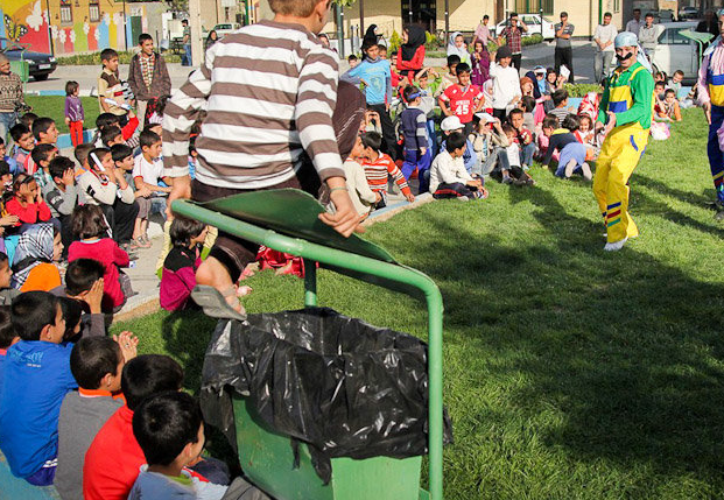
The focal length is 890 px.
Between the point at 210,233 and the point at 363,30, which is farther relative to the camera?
the point at 363,30

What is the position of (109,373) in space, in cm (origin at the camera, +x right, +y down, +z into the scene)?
(-122, 59, 433)

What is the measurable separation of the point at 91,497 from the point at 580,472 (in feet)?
7.42

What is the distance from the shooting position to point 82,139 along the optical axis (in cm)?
1522

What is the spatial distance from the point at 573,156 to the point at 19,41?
1825 inches

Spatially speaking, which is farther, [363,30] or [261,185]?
[363,30]

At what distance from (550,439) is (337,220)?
2298 mm

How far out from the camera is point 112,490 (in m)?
3.76

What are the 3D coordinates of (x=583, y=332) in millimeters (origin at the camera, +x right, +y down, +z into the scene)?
(1565, 585, 6219)

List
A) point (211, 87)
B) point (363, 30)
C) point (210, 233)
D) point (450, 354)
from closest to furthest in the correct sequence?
point (211, 87) < point (450, 354) < point (210, 233) < point (363, 30)

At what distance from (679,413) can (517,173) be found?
26.0 ft

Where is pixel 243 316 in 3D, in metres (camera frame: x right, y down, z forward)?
(-0.45, 0.25, 3.36)

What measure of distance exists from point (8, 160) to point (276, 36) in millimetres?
8144

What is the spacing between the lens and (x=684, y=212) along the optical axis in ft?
33.3

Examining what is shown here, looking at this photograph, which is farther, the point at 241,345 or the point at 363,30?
the point at 363,30

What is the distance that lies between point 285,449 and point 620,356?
322 cm

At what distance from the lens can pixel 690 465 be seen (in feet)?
14.2

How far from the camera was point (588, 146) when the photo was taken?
43.4 feet

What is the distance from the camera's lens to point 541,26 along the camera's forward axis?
44.9 m

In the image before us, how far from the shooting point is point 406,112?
12894mm

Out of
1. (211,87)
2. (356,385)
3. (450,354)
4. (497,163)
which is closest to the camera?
(356,385)

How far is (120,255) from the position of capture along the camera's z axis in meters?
7.58

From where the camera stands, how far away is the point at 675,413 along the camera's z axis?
16.0 ft
